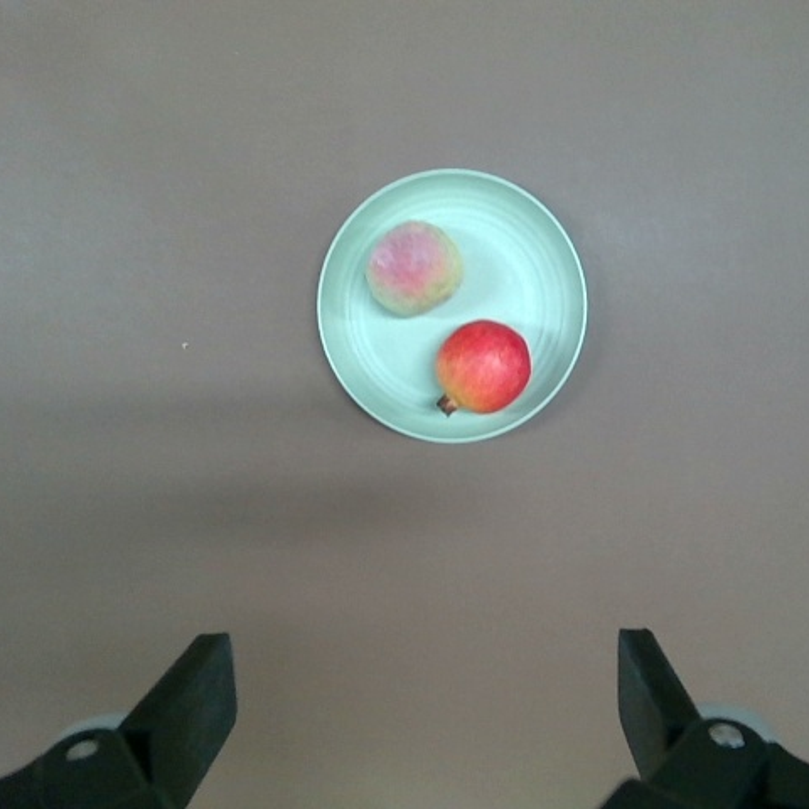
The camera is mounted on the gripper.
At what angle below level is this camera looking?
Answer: 80°
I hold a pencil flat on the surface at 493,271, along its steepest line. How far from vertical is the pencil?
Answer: 89°
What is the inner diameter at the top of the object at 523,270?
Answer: 21 centimeters
